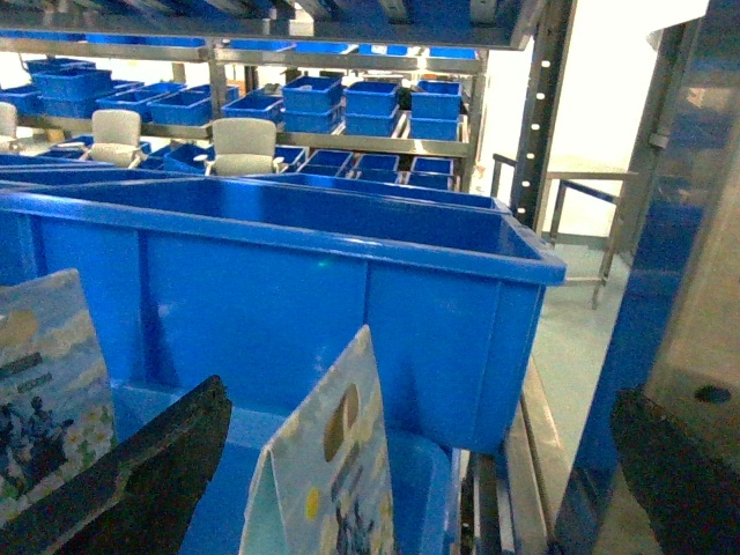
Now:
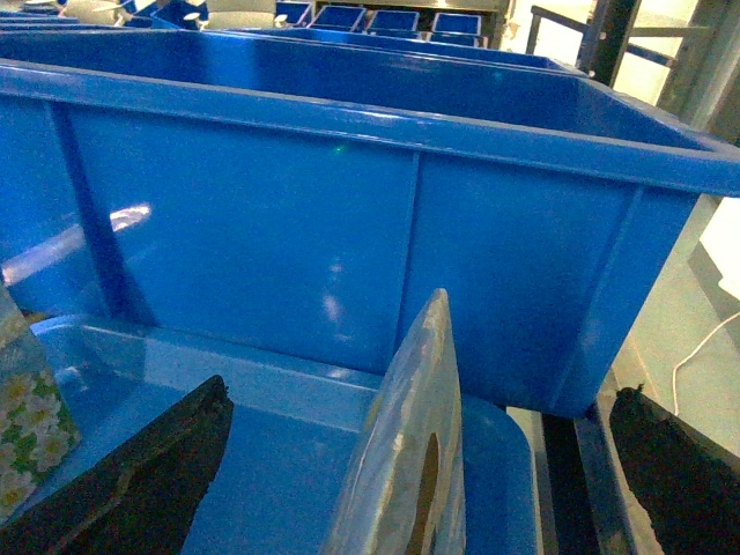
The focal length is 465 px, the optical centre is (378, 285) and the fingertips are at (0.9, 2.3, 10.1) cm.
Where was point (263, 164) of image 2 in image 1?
[267, 269]
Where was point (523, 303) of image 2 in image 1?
[444, 362]
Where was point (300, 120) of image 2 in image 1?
[293, 241]
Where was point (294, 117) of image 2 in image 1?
[290, 239]
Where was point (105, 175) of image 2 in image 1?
[160, 277]
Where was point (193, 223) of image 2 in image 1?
[217, 311]
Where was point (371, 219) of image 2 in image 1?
[339, 305]
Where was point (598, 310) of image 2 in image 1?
[492, 365]
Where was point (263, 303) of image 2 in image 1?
[264, 369]
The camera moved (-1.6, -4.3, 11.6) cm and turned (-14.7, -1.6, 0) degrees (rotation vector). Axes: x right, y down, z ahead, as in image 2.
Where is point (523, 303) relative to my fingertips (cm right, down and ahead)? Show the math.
Match in image 1: (444, 362)
Lens distortion: small
With the camera's turn undone = (444, 362) rotated by (14.7, 1.6, 0) degrees = (457, 242)
Parallax in x = 457 − 523 = -66 px
Pixels from centre = 457 − 378 = 79 px
Depth = (focal length × move right − pixels from centre × move ahead) ÷ parallax = (465 × (-1.6) − 79 × 11.6) ÷ (-66) = (-744 − 916.4) ÷ (-66) = -1660.4 ÷ (-66) = 25.2 cm
Right of the camera = (x − centre x) × depth ÷ focal length = (523 − 378) × 25.2 ÷ 465 = 7.9 cm
Down from the camera = (y − centre y) × depth ÷ focal length = (303 − 285) × 25.2 ÷ 465 = 1.0 cm
From the fingertips = (right, down, depth) − fingertips = (7.9, 1.0, 25.2) − (0.9, 2.3, 10.1) = (7.0, -1.3, 15.1) cm
If I closed now, would that point be between the fingertips? no
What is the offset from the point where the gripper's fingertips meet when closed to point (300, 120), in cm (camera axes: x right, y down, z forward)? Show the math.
Match in image 1: (293, 241)
Lens distortion: small
With the camera's turn undone = (293, 241) rotated by (14.7, 1.6, 0) degrees = (302, 115)
Parallax in y = 115 − 120 = -5 px, too small to triangulate
Depth by eye ≈ 21.1 cm
Right of the camera = (x − centre x) × depth ÷ focal length = (300 − 378) × 21.1 ÷ 465 = -3.5 cm
Down from the camera = (y − centre y) × depth ÷ focal length = (120 − 285) × 21.1 ÷ 465 = -7.5 cm
From the fingertips = (right, down, depth) − fingertips = (-3.5, -7.5, 21.1) − (0.9, 2.3, 10.1) = (-4.4, -9.8, 11.0) cm
If I closed now, would that point be between the fingertips? no
